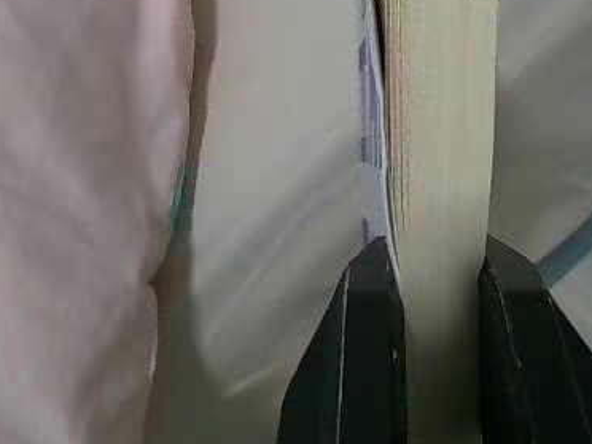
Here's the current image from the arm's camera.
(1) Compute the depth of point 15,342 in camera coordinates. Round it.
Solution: About 0.23 m
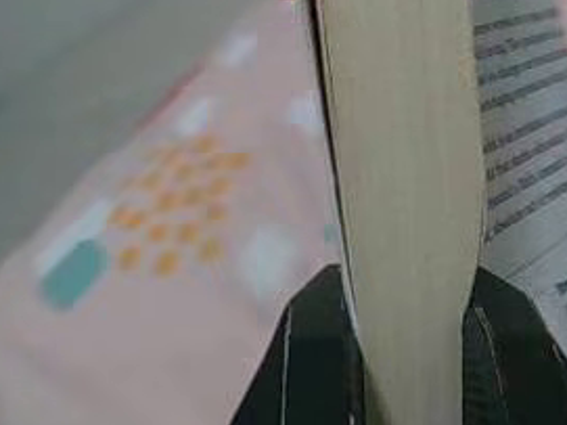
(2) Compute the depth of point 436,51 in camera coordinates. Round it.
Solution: About 0.08 m
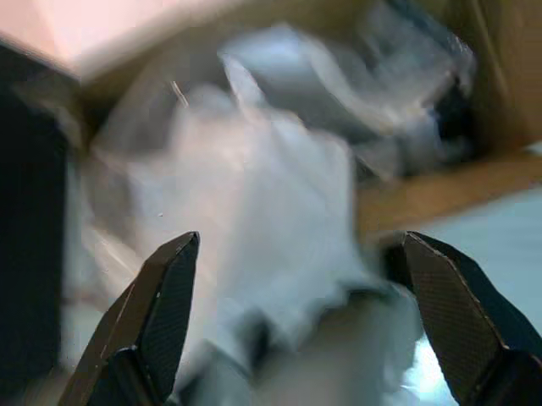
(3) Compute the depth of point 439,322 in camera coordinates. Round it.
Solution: About 0.09 m
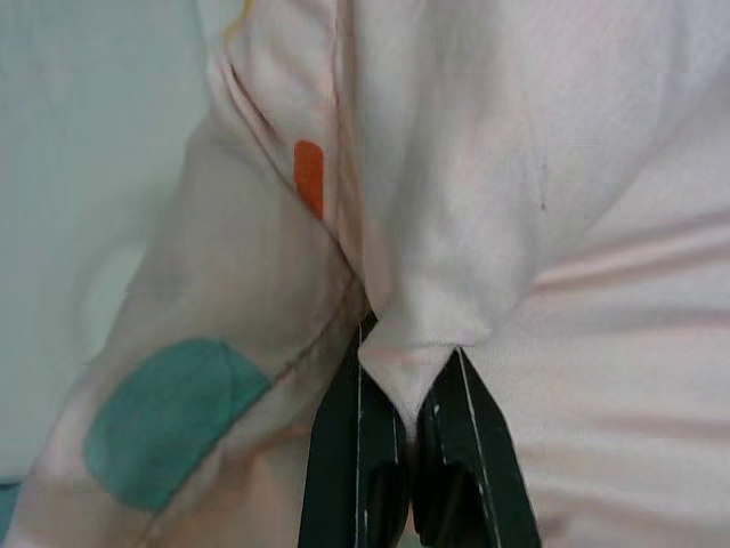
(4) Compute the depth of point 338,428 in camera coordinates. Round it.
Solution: About 0.07 m
